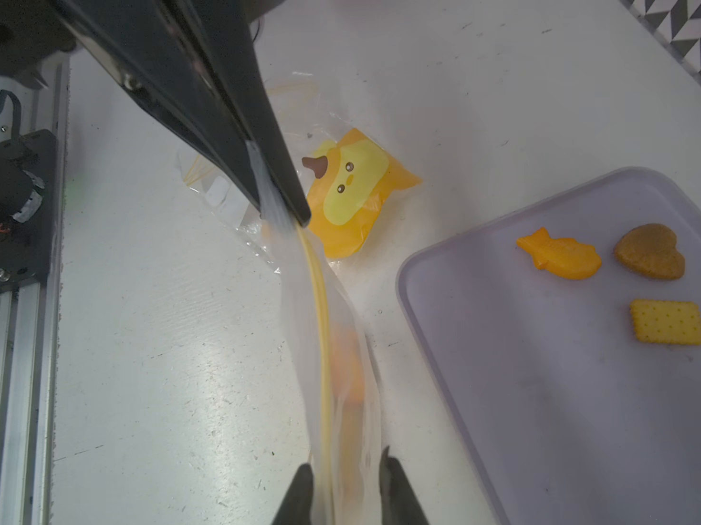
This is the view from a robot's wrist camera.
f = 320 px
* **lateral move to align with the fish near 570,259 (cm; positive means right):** 21.3
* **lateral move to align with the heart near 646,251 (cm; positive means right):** 27.5
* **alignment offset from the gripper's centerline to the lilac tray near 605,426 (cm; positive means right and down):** (21.2, 10.5)
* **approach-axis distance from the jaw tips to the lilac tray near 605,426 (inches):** 4.6
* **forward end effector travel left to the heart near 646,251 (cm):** 20.2
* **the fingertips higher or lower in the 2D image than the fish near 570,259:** lower
